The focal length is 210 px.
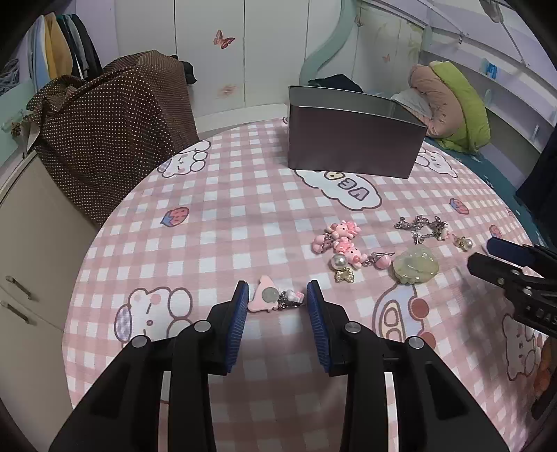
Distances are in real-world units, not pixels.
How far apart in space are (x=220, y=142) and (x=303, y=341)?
250 millimetres

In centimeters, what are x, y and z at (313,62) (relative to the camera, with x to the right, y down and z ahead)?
(22.7, -114.2, 109.3)

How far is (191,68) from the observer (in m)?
0.852

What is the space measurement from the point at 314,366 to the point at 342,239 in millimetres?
92

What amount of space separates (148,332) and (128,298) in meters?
0.032

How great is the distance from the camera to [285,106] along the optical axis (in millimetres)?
1265

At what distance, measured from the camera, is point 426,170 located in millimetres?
233

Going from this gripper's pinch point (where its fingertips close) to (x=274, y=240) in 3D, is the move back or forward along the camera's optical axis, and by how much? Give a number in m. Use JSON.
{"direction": "forward", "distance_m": 0.027}

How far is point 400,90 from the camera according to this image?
1.386 metres

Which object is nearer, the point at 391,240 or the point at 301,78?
the point at 391,240

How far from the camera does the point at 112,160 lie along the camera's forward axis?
0.501 m

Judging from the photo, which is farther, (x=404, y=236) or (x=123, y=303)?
(x=404, y=236)

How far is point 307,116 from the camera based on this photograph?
0.169m

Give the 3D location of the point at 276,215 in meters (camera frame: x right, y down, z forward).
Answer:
(-0.002, -0.014, 0.173)

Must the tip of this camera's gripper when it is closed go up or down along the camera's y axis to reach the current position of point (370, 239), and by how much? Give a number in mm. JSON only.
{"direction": "up", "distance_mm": 29}

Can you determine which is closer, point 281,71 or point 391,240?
point 391,240

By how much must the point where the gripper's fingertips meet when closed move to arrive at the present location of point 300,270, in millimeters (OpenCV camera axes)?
(14, -10, 11)

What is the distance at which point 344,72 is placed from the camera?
1202 mm

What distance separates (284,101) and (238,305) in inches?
60.69

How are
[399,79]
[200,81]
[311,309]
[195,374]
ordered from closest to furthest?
[195,374] < [311,309] < [200,81] < [399,79]

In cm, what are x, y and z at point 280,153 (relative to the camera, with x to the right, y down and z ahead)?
(0.1, -9.1, 23.6)

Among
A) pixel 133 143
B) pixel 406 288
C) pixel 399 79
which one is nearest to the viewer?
pixel 406 288

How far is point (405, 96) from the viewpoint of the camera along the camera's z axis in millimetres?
1073

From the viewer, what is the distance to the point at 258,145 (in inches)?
9.76

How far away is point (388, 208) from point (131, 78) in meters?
0.654

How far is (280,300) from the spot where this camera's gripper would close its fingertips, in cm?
0.7

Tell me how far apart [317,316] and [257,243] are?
80 millimetres
